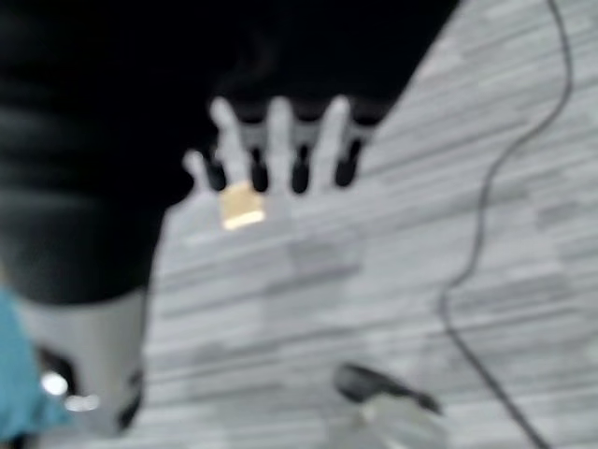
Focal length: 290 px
Q: Can you tell how far point column 521, row 36 is from the camera?
A: 63.0 cm.
Q: depth from camera for point column 226, row 77
A: The camera is 6.9 cm from point column 226, row 77.
Q: Find which of point column 186, row 288 and point column 276, row 327 lies farther from the camera.
A: The more distant is point column 186, row 288.
Q: Tell me the distance between the camera and point column 130, row 418.
A: 18.4 cm from the camera.
Q: camera distance: point column 235, row 260 less than point column 219, row 174? Write 1 for yes and 0 for no.
A: 0
Q: What's the straight distance from point column 130, row 418 over to point column 186, row 288?
A: 57.5 cm
